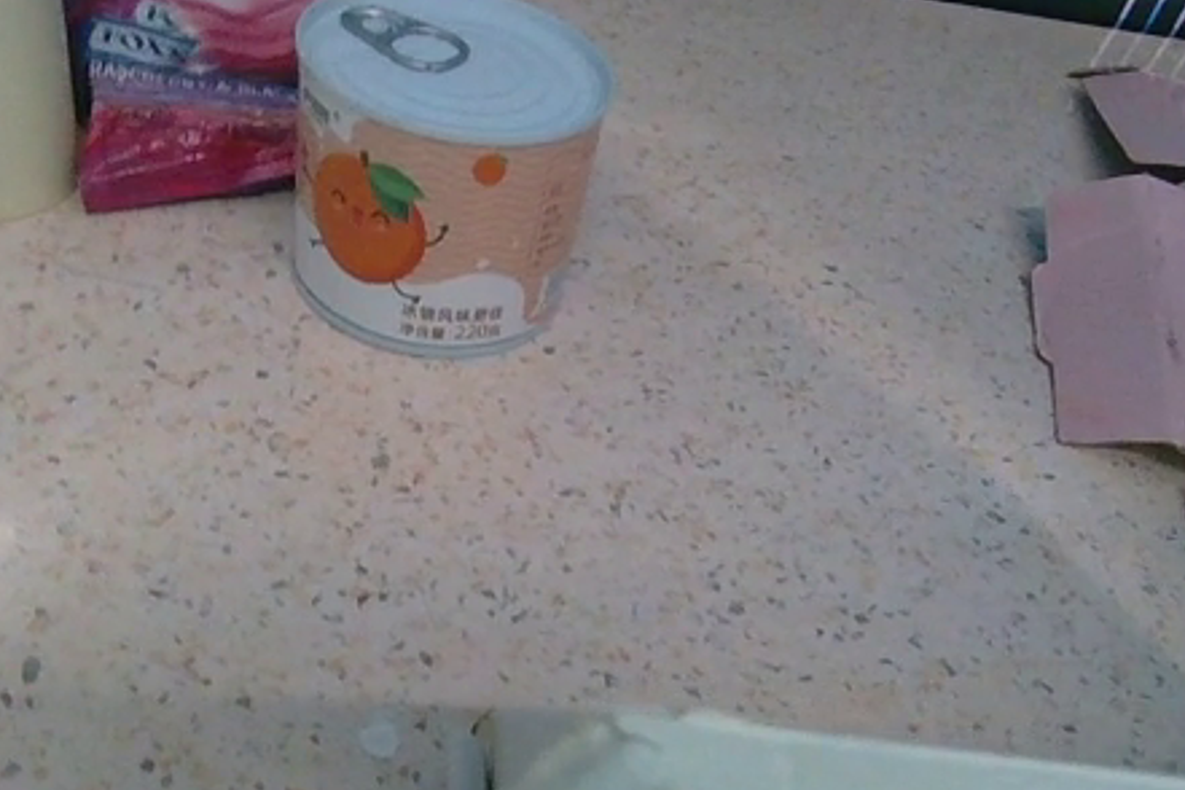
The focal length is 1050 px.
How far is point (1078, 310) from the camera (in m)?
0.324
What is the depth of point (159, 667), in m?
0.192
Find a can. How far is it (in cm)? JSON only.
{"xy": [450, 100], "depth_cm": 23.5}
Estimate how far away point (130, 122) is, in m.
0.277
